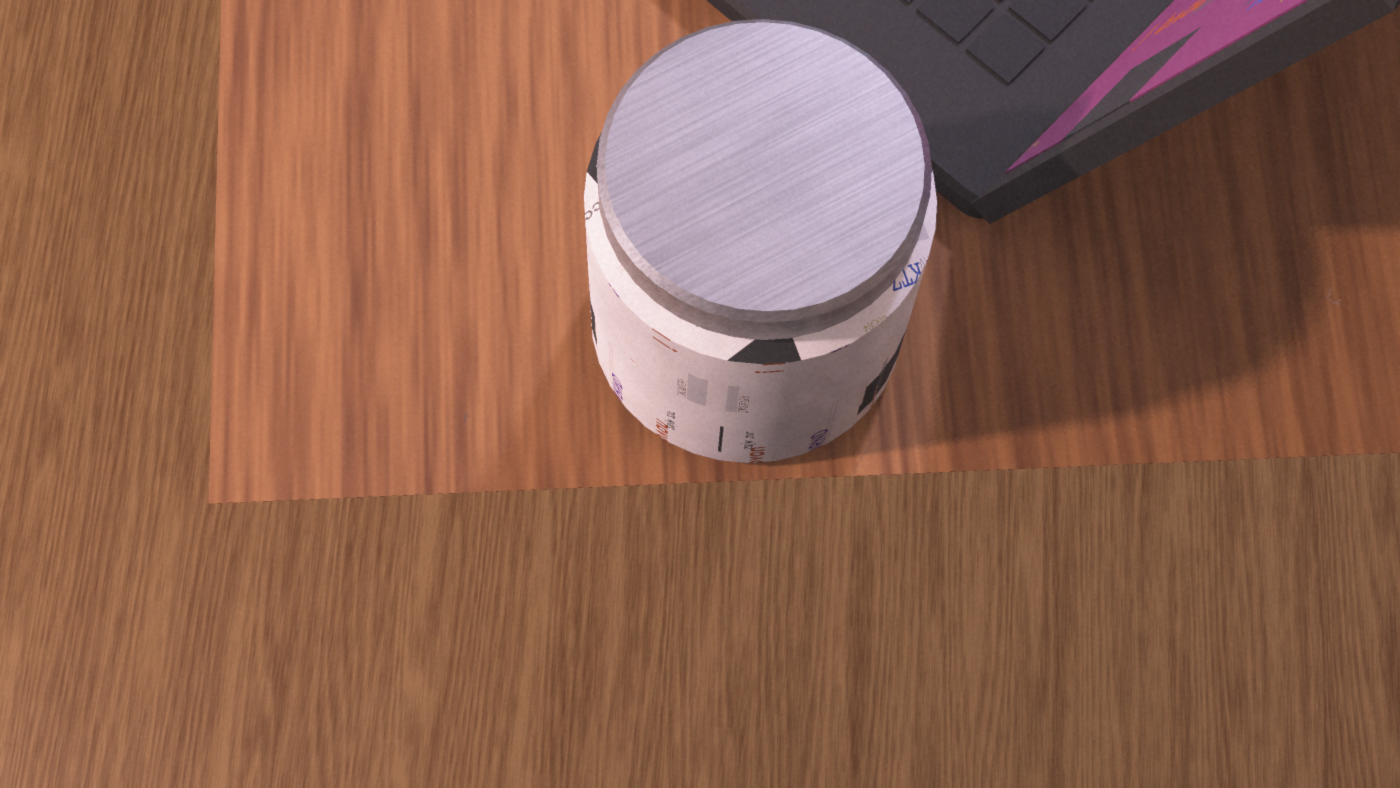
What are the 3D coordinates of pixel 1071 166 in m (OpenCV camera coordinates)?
(0.094, -0.058, 0.556)

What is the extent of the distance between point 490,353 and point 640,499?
914mm

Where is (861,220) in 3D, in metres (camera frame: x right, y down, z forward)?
(0.038, -0.041, 0.513)

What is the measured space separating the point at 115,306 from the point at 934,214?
112.6 centimetres

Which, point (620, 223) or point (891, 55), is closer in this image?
point (620, 223)

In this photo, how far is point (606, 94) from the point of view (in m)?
0.635

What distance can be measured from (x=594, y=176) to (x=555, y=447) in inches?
3.69

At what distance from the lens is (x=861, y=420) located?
1.978 ft

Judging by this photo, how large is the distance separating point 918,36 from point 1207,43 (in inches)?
5.36

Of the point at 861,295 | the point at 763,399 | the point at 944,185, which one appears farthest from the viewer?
the point at 944,185

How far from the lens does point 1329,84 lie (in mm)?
642

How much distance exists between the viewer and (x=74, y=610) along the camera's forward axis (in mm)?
1480

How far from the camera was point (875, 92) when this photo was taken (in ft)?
1.720

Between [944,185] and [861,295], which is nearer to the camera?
[861,295]

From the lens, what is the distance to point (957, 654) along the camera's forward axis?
4.871 ft

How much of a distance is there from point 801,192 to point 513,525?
1014mm

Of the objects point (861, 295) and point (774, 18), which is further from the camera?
point (774, 18)

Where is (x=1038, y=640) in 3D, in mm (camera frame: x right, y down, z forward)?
(230, 168, 1489)

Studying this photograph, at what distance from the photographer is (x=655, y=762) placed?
1454mm

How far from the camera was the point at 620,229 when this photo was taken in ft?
1.676

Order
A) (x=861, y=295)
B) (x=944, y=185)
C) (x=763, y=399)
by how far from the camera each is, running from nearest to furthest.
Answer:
1. (x=861, y=295)
2. (x=763, y=399)
3. (x=944, y=185)

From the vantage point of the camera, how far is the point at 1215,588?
150.5cm
